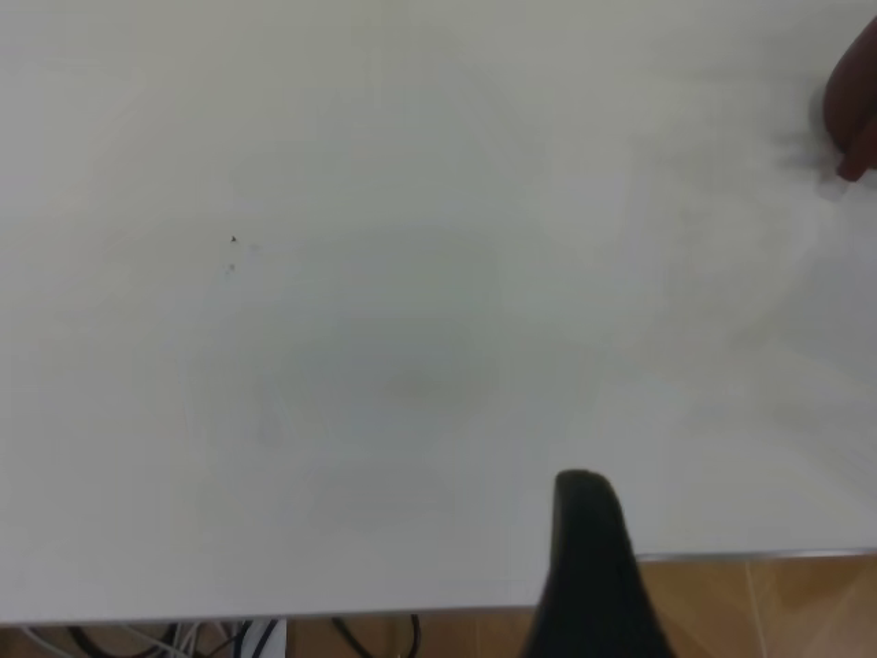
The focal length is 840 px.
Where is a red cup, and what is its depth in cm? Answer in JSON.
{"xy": [857, 103], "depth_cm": 51.8}
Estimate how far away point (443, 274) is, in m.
0.532
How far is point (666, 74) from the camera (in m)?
0.588
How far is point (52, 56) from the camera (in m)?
0.596
